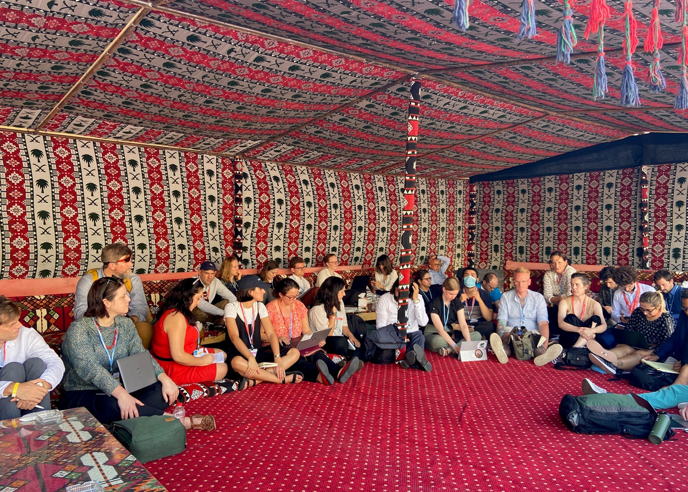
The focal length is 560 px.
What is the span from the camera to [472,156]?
9.17m

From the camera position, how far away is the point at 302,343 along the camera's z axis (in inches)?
217

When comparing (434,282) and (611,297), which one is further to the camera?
(434,282)

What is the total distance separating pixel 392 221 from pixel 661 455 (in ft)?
22.3

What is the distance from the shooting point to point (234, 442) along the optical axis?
3.81 m

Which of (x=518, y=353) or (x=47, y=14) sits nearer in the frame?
(x=47, y=14)

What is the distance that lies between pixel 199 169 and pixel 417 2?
15.5ft

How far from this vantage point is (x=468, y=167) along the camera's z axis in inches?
399

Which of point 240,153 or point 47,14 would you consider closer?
point 47,14

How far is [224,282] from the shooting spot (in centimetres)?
716

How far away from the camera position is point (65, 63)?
4.24 metres

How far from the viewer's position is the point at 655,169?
8838 millimetres

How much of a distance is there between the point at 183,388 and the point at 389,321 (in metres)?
2.43

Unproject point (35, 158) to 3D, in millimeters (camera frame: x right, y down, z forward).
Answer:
(-3359, -955, 6050)

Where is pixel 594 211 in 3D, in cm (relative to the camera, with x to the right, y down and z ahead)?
(432, -60, 969)

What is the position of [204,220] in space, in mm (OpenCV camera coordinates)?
(-1904, -343, 7623)

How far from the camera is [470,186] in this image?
1146cm

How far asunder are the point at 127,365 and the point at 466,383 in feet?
10.2

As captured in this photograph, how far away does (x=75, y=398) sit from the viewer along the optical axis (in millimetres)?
3853

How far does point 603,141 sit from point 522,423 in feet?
20.7

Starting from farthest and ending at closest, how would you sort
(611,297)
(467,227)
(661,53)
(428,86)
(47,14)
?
(467,227), (611,297), (428,86), (661,53), (47,14)

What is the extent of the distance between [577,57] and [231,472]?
3.99m

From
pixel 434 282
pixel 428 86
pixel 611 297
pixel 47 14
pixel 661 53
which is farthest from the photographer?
pixel 434 282
